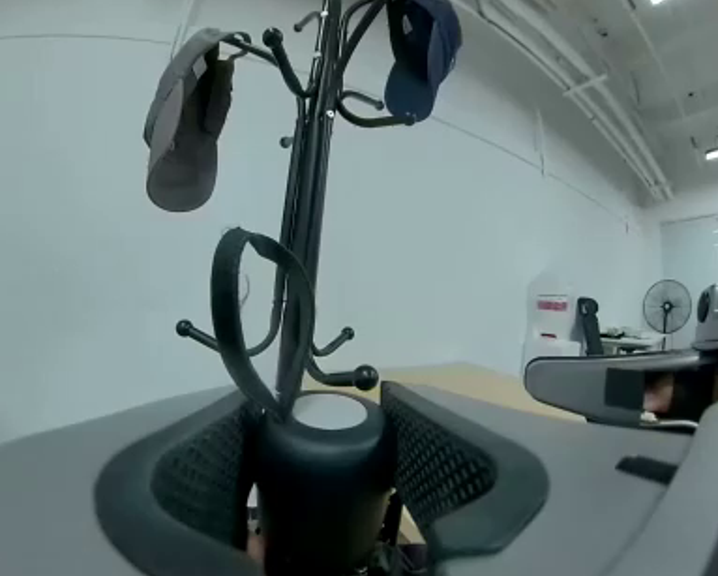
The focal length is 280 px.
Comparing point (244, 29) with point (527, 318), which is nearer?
point (244, 29)

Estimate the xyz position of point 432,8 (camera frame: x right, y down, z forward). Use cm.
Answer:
(13.6, -44.4, 32.9)

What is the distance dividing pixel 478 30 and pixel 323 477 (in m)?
3.141

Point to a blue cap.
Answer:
(428, 53)

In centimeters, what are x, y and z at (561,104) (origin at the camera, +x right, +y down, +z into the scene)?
(239.5, -198.9, 252.5)

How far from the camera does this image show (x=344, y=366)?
4.464 feet

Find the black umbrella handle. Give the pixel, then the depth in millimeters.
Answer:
[329,505], 93 millimeters

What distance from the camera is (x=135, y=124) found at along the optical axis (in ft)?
2.791

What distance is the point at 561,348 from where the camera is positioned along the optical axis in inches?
72.78

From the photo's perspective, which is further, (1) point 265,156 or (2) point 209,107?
(1) point 265,156

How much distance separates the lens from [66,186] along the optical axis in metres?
0.739

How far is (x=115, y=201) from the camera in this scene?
0.848m

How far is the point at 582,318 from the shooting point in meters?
2.392

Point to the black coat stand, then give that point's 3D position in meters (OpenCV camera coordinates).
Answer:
(312, 128), at (-0.058, -0.208, 0.329)

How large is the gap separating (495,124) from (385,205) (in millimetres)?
1335

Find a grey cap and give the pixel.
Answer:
(184, 124)

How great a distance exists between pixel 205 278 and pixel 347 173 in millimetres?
836

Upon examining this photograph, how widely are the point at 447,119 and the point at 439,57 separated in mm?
1571

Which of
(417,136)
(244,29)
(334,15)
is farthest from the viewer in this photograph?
(417,136)

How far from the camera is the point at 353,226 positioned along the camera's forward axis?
4.447 feet

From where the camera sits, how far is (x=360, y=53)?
1.338 metres
